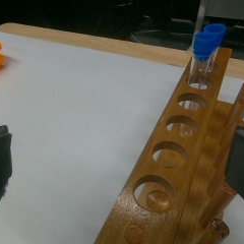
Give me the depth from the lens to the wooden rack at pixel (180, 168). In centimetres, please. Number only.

14.2

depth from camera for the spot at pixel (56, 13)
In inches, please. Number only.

59.7

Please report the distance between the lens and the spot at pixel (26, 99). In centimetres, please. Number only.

33.4

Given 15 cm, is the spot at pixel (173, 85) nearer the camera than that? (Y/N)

N.

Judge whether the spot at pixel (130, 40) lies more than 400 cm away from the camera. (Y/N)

N.

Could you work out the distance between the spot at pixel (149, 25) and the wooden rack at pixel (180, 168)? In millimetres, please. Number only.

2135

